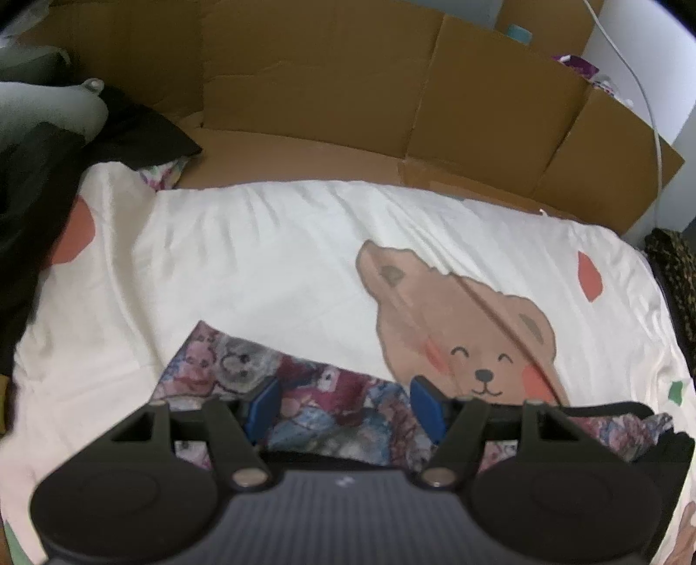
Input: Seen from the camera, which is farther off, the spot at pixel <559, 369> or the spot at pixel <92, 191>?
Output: The spot at pixel <559, 369> is more distant.
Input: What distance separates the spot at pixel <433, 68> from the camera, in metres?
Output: 0.304 m, roughly.
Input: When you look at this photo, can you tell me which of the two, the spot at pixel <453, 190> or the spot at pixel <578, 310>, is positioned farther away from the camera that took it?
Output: I think the spot at pixel <453, 190>.
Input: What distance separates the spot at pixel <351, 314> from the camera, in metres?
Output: Its depth is about 0.237 m.
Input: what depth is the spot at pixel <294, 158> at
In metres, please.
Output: It's 0.381 m away.
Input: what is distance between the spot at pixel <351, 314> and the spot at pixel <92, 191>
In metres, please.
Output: The distance is about 0.253 m.
